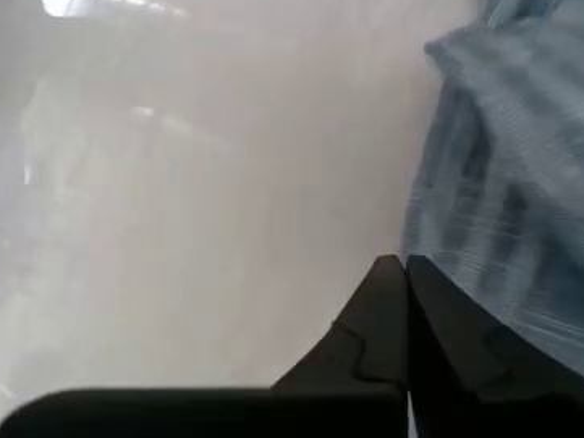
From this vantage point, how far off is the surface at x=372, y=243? 19.0 cm
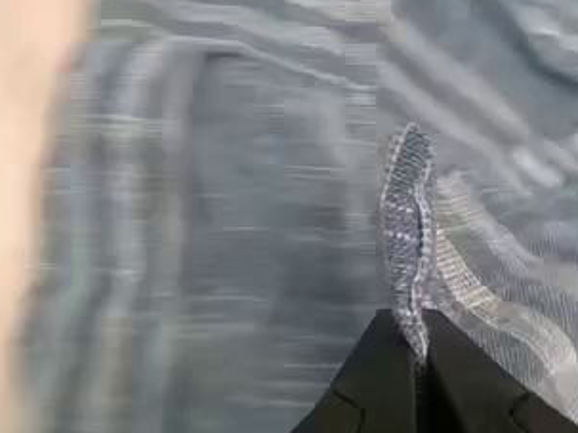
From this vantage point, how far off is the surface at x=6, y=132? 21.0 cm
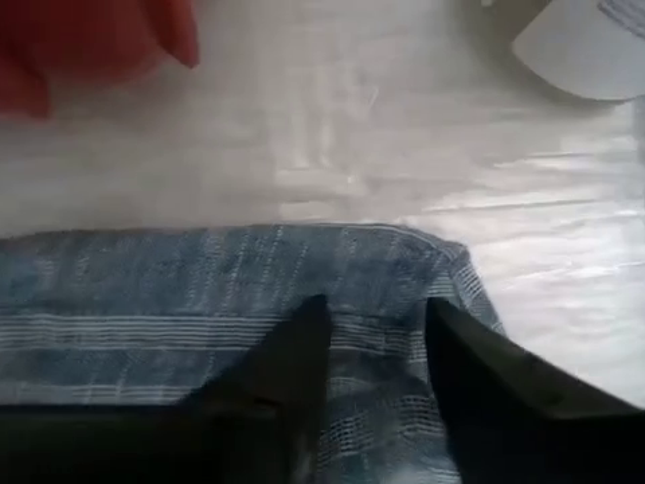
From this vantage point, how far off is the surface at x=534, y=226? 11.7 cm
